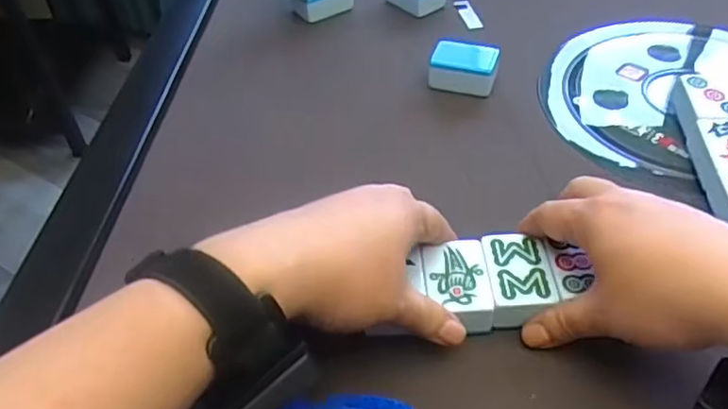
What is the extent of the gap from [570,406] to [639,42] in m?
0.366

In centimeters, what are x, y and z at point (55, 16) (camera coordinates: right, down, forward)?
(-91.4, -55.6, 188.3)

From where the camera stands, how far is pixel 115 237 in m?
0.441

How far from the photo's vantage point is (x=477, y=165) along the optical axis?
0.484 metres

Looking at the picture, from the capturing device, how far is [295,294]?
273mm

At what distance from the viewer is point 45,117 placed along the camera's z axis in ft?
5.080

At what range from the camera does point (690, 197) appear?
1.453 feet

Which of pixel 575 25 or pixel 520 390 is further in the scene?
pixel 575 25

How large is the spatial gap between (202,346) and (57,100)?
58.65 inches

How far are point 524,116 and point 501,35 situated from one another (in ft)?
0.398

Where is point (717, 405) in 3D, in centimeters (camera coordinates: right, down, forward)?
(16.5, 9.4, 29.8)

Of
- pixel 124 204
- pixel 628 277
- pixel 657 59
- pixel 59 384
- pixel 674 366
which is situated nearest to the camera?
pixel 59 384

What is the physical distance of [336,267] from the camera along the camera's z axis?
28.3cm

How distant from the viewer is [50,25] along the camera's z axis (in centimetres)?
189.6

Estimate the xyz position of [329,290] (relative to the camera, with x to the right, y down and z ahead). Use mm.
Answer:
(-16, 38, 282)

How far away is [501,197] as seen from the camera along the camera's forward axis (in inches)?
18.18

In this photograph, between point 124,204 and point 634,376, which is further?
point 124,204

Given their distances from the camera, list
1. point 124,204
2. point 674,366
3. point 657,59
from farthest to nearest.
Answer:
point 657,59
point 124,204
point 674,366

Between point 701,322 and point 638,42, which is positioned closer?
point 701,322

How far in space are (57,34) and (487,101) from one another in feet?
5.759

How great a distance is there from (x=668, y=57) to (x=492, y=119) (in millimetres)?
179

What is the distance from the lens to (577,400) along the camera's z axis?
356 millimetres

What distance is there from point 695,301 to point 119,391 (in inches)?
9.42
